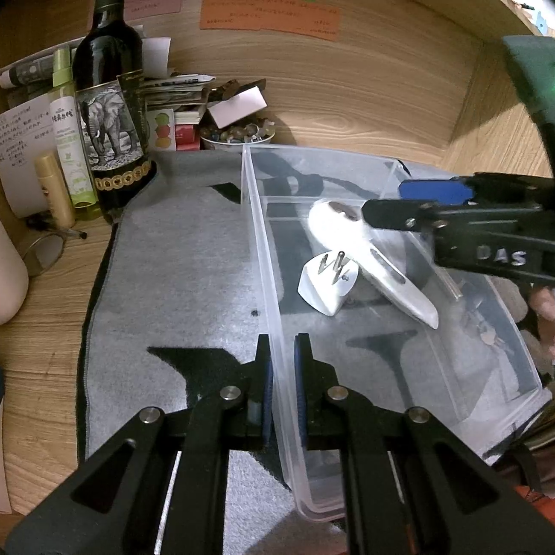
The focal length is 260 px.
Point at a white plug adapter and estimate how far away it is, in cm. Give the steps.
Location: (328, 284)
Endpoints: (311, 306), (342, 252)
Size in the image = √((342 - 311)² + (306 - 252)²) = 62 px
Real size ≈ 4.6 cm
Depth = focal length · real size / size in the image = 260 · 4.6 / 62 = 19.3 cm
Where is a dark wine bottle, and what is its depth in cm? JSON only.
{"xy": [112, 115], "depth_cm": 15.8}
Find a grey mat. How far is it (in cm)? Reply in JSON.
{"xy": [182, 265], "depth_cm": 21.1}
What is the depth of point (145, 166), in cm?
22.4
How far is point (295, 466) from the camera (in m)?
0.078
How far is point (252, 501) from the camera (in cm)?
10.8
